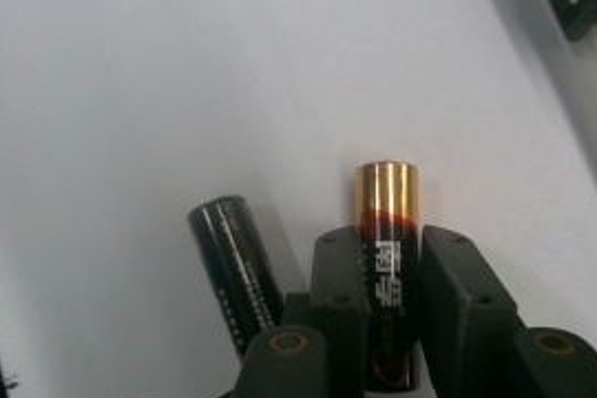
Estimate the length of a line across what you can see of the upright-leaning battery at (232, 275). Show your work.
Actual size ~ 1.3 cm
Endpoints: (211, 284), (269, 262)
Size in pixels = sqrt((269 - 211)**2 + (284 - 262)**2) = 62 px
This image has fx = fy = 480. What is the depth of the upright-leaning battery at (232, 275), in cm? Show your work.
Distance = focal length * actual size / size in pixels = 480 * 1.3 / 62 = 10.1 cm
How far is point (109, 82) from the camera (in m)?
0.124
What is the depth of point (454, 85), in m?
0.119
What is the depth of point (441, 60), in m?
0.120
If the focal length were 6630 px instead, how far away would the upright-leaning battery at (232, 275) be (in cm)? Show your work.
Distance = focal length * actual size / size in pixels = 6630 * 1.3 / 62 = 139.0 cm
